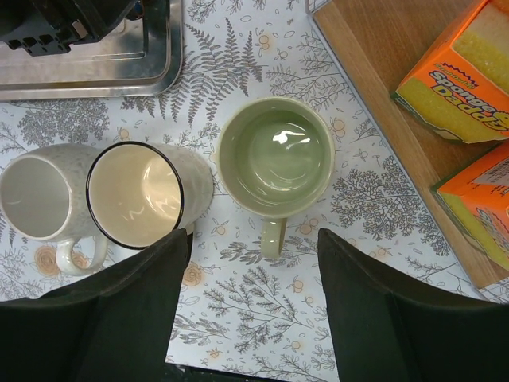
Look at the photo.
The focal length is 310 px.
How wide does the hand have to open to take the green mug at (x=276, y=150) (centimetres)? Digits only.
8.5
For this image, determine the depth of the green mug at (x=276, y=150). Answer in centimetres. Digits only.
30.5
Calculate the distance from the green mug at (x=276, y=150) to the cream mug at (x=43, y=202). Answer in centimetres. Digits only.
22.7
